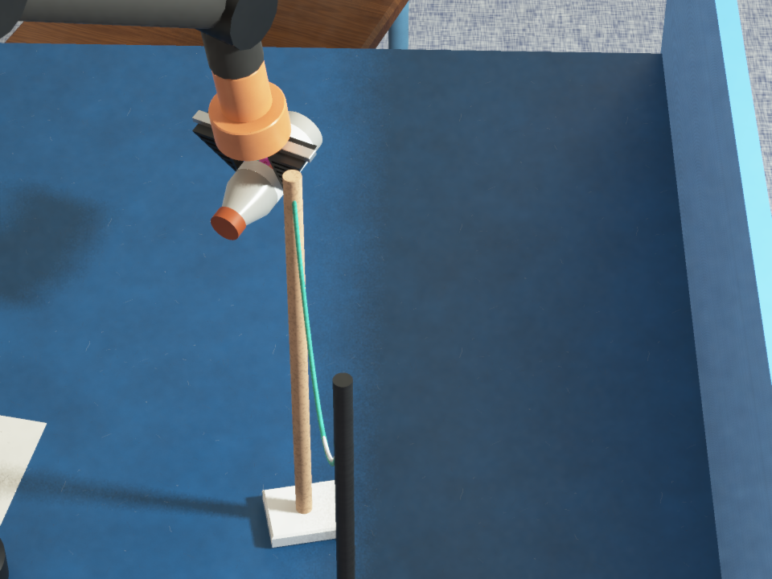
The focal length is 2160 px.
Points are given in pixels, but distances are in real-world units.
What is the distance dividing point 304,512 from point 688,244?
50.7cm

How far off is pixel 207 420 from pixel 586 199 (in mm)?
489

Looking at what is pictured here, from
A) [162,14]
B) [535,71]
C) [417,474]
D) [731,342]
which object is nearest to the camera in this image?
[162,14]

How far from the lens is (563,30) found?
358.5cm

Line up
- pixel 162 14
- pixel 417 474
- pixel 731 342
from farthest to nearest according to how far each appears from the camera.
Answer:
pixel 417 474 → pixel 731 342 → pixel 162 14

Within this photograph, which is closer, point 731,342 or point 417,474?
point 731,342

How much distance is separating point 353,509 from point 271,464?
1.313 feet

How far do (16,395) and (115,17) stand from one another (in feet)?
1.618

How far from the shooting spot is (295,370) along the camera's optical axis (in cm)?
178.9

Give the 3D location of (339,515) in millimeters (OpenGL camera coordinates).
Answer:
(-34, -165, -1583)

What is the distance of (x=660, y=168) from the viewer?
2.281 m

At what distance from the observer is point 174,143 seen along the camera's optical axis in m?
2.309

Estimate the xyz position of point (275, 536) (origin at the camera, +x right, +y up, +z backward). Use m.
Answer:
(-0.097, -0.217, -1.895)

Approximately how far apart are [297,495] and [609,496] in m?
0.283

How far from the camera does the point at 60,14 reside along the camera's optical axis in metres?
1.623

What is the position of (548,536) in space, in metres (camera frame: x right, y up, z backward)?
(0.144, -0.219, -1.914)

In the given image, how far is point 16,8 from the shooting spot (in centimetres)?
155.3

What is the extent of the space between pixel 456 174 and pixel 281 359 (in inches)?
12.83

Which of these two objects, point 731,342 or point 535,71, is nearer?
point 731,342

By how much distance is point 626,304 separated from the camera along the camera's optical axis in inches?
83.87

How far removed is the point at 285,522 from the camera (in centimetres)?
190.6

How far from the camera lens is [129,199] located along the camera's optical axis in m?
2.243

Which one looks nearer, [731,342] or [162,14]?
[162,14]
